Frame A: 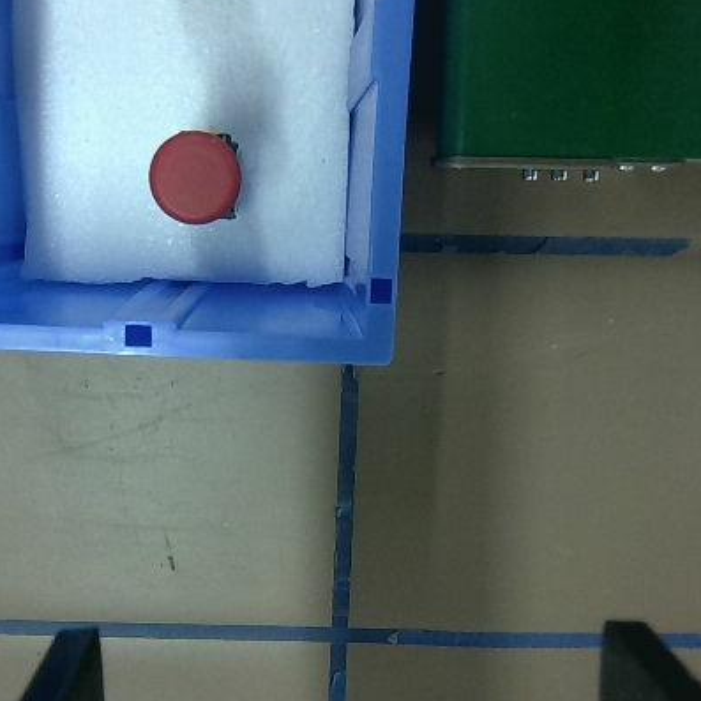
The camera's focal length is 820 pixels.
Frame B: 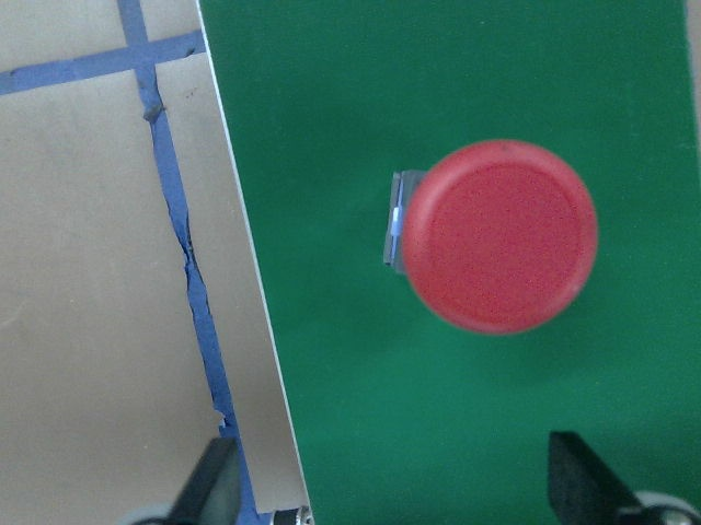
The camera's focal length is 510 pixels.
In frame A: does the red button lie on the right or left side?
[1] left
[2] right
1
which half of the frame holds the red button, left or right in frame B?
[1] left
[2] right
2
